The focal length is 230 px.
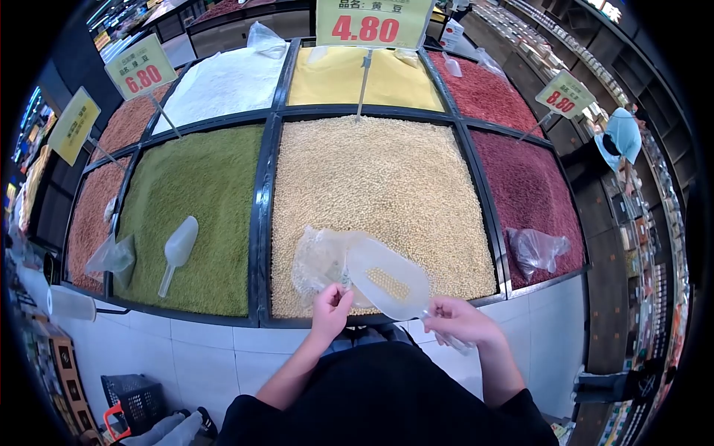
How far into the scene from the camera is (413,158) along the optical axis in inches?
29.01

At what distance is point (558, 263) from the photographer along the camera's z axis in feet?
2.347

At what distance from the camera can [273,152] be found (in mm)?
732

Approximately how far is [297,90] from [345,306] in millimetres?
949

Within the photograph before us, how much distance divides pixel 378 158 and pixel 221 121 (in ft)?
2.205

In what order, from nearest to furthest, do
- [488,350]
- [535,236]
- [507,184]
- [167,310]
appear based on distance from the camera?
[488,350] → [167,310] → [535,236] → [507,184]

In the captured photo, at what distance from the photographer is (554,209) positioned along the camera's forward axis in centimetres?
76.3

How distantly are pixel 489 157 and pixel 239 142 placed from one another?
102.8cm

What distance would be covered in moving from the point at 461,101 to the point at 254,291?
1207 mm

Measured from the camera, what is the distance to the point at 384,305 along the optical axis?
0.467m

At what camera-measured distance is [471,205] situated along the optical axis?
755mm

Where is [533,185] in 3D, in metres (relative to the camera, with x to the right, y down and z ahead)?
(0.764, -0.197, 0.747)

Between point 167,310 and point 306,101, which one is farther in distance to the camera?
point 306,101

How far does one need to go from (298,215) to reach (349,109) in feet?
1.560

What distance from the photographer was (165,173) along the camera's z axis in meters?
0.574

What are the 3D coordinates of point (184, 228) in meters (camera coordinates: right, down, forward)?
(-0.537, -0.011, 0.573)

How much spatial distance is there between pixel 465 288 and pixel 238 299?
700 mm

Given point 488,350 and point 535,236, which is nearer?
point 488,350

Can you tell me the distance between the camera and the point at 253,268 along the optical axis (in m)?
0.606

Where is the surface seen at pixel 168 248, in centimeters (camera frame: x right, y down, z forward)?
(-58.1, 5.3, 53.5)

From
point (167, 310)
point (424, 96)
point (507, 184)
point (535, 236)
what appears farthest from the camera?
point (424, 96)

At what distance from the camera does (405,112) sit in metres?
0.853

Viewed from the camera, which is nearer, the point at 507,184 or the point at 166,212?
the point at 166,212
